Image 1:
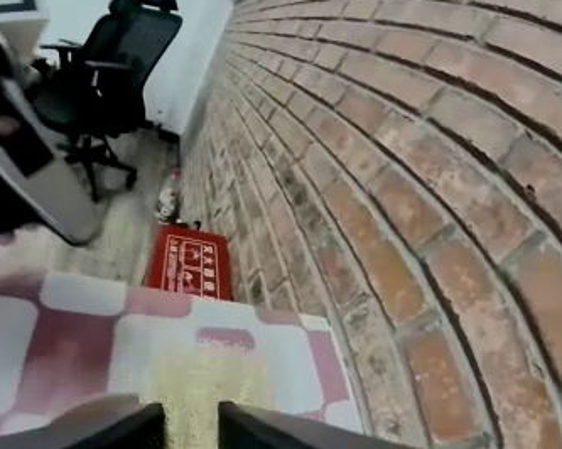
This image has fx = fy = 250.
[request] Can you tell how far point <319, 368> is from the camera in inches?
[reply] 10.4 inches or so.
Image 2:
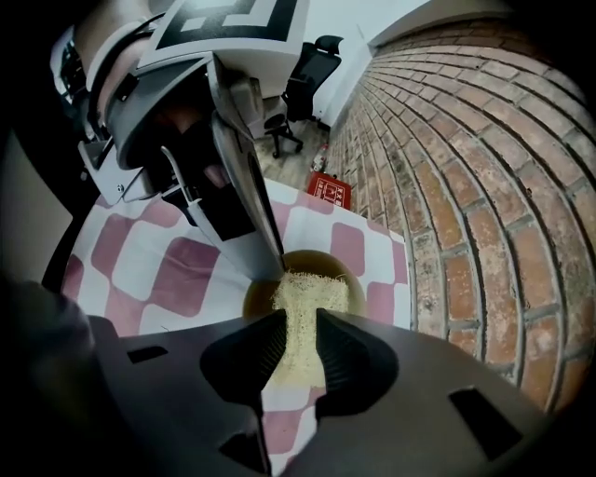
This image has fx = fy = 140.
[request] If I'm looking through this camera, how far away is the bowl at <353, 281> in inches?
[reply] Around 5.3 inches.
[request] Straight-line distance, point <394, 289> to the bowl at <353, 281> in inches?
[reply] Estimated: 5.8 inches.
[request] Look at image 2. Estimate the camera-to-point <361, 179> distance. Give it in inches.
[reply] About 22.8 inches from the camera.
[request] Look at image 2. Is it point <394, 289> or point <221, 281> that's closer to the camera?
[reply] Point <221, 281>, it seems.
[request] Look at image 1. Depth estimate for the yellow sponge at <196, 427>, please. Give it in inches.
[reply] That's 3.4 inches.
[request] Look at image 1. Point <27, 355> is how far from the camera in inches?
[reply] About 4.1 inches.
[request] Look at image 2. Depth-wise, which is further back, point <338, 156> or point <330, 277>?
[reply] Point <338, 156>, by depth.
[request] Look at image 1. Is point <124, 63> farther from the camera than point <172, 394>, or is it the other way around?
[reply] Point <124, 63>, by depth.
